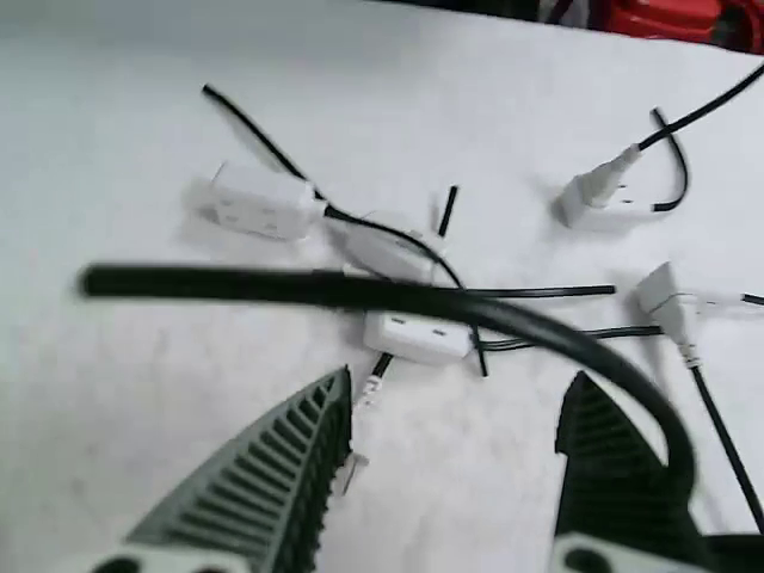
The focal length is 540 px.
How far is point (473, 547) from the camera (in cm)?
23.6
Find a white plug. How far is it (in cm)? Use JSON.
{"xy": [587, 203], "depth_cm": 33.1}
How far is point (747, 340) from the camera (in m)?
0.32
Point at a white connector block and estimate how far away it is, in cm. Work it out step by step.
Pixel: (260, 202)
Edges: (212, 191), (321, 213)
Size in the image = √((321 - 212)² + (213 - 191)²) = 111 px
True size ≈ 5.7 cm
Distance from the camera = focal length × true size / size in the image = 540 × 5.7 / 111 = 27.7 cm
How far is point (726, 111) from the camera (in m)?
0.44
